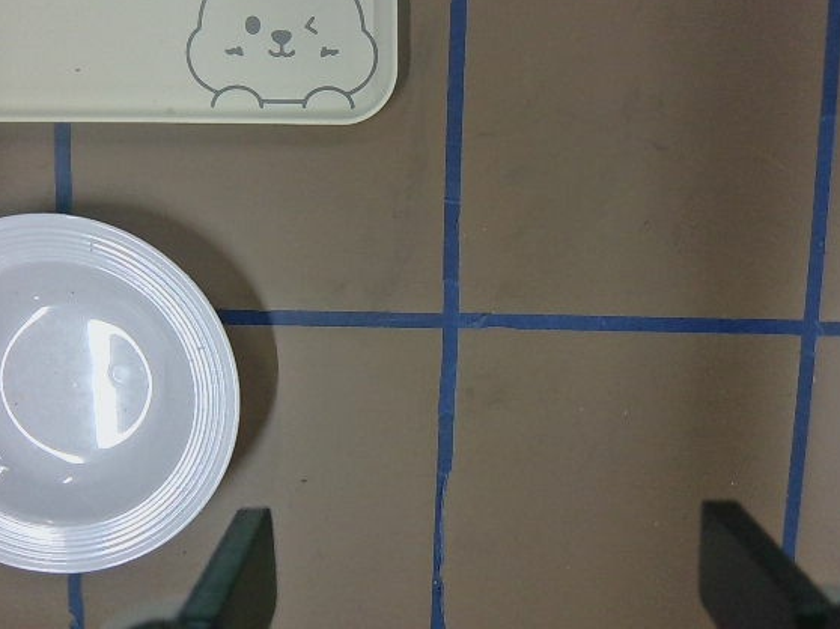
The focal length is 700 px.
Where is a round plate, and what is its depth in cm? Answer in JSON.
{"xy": [94, 396], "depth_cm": 45.0}
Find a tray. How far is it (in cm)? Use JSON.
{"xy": [118, 12], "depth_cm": 42.3}
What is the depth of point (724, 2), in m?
0.434
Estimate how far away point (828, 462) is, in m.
0.475
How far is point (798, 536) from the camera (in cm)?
48.2
